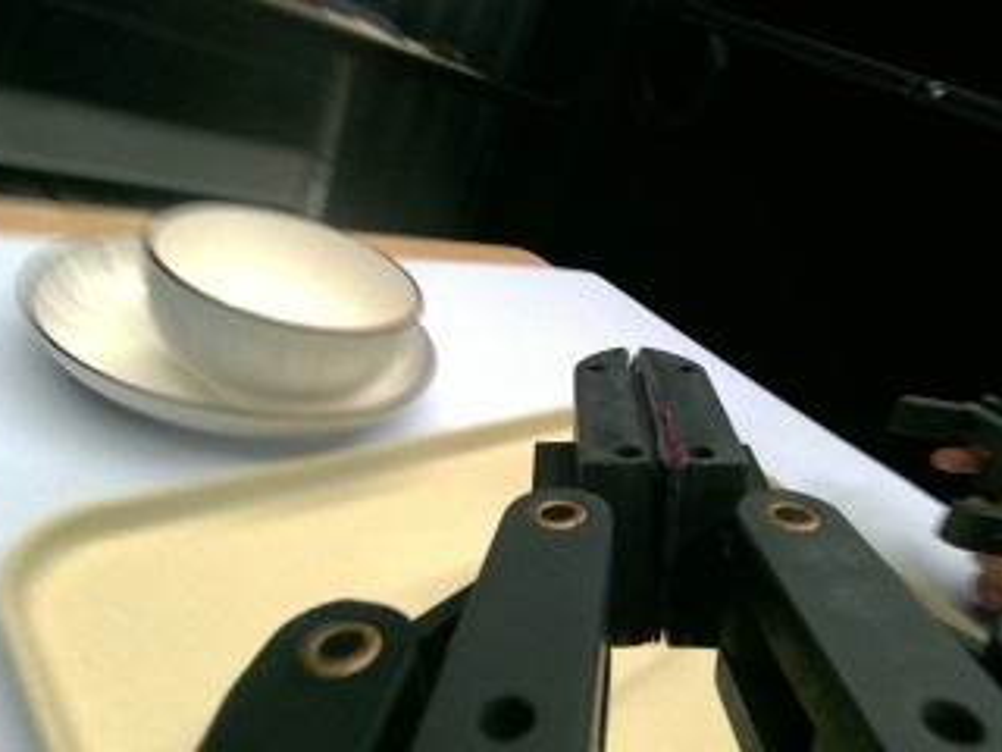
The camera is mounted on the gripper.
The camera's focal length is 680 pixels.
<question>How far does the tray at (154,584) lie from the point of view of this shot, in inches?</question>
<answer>8.8</answer>
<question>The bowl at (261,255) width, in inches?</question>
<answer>4.5</answer>
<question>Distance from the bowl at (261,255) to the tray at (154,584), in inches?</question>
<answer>6.8</answer>
